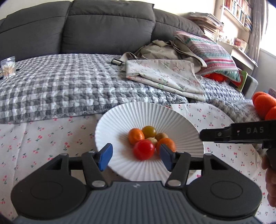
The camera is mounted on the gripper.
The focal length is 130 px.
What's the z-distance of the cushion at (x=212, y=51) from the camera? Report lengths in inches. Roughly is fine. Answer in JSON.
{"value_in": 21}

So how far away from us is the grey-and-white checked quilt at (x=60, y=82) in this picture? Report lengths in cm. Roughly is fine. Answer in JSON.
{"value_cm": 30}

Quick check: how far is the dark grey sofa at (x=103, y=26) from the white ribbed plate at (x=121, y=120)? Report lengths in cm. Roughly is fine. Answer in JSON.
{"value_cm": 66}

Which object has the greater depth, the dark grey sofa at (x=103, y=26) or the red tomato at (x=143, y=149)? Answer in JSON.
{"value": "dark grey sofa"}

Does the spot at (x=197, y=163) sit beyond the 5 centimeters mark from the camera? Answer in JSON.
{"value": true}

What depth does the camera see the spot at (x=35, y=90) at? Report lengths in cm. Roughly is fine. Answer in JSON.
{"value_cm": 26}

